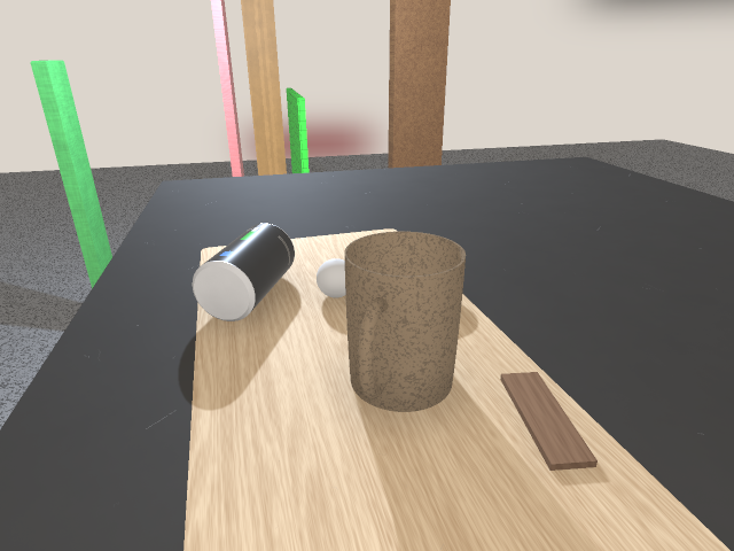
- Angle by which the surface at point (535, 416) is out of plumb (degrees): 90
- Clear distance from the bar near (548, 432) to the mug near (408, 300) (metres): 0.039
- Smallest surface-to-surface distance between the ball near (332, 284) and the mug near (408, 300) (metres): 0.098
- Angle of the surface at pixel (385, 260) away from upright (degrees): 0
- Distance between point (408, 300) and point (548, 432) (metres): 0.135
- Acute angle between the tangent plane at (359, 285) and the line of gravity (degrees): 0
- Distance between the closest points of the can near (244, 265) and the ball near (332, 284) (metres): 0.039
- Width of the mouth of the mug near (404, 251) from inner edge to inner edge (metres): 0.085
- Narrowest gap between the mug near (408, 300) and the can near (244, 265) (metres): 0.119
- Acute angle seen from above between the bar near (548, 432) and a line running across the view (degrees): 85
